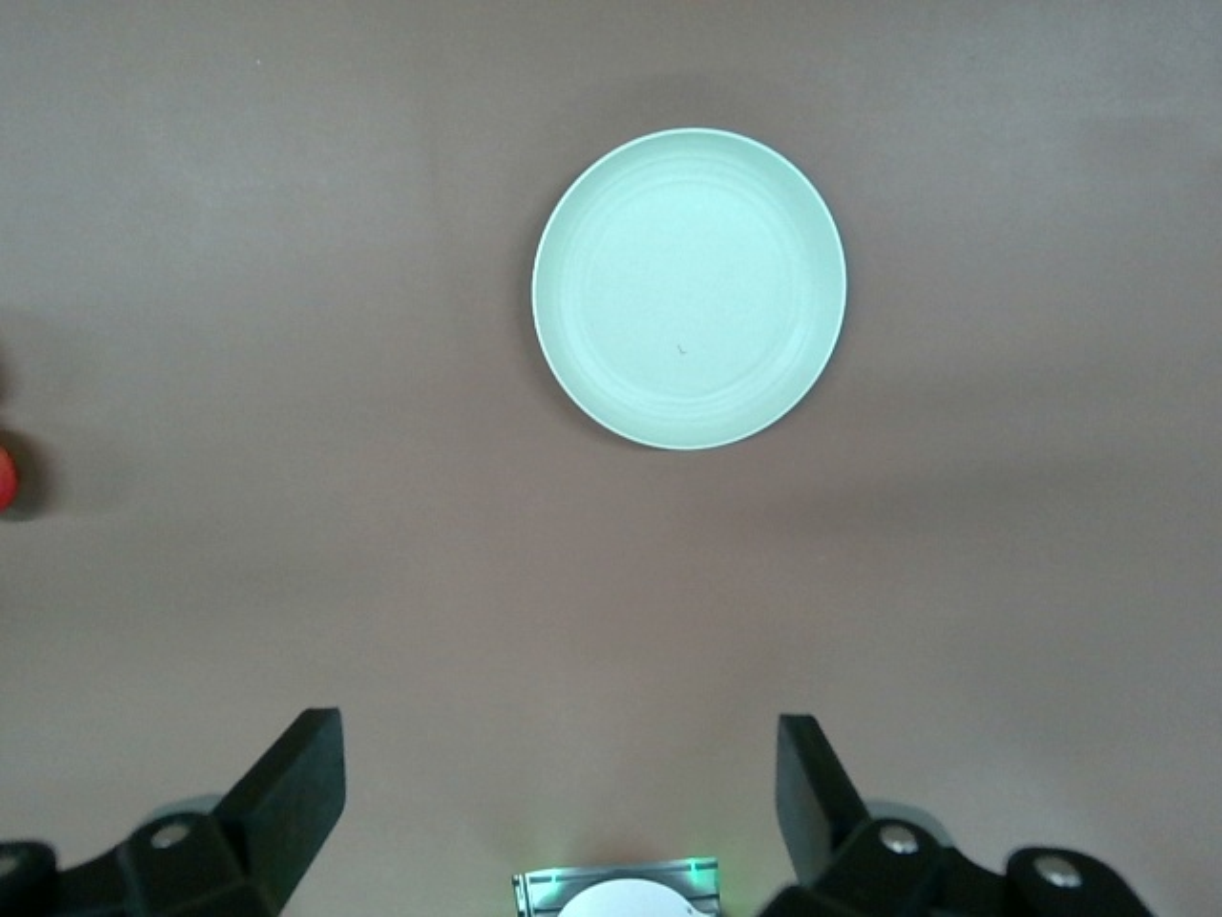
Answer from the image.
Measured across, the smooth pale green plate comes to 9 inches.
